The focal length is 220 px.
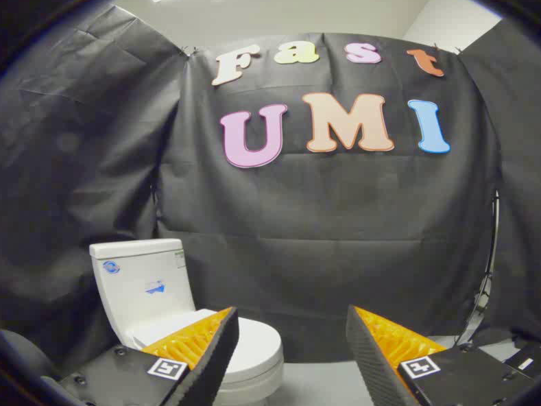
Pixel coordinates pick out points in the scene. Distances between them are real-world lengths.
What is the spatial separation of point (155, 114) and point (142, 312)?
99.8cm

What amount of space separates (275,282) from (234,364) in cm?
48.2

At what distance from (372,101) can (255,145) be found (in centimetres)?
52.7

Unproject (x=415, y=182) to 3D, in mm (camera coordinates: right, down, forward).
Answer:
(528, -103, 707)

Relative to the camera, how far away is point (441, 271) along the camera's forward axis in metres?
0.644

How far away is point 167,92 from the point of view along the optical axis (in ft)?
3.279

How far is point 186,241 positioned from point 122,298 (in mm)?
472

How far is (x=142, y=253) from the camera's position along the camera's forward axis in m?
0.625

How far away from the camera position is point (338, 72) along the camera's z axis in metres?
0.823

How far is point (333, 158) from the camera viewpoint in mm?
800

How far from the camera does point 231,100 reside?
94.9 centimetres

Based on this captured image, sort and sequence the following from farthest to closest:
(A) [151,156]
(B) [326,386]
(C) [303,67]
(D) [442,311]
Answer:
(A) [151,156], (C) [303,67], (D) [442,311], (B) [326,386]

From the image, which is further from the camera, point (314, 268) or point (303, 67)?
point (303, 67)

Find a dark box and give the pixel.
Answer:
(529,359)

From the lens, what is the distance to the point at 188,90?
1040 mm

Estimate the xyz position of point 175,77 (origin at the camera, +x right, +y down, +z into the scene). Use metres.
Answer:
(-0.581, -0.850, 1.033)

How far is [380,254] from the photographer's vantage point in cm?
71.9

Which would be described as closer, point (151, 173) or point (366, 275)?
point (366, 275)
